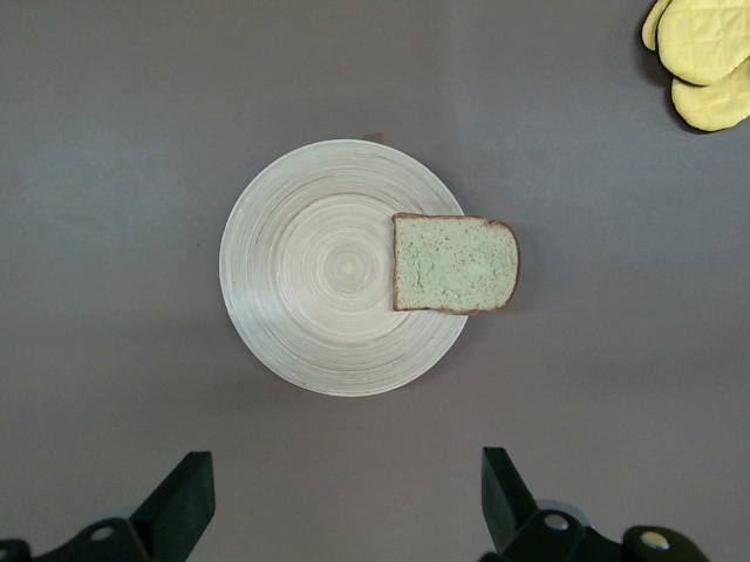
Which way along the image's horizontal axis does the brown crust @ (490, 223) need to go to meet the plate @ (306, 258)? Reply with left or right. Left.
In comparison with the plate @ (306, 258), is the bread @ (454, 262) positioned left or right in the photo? Right.
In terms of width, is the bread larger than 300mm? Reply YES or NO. NO.
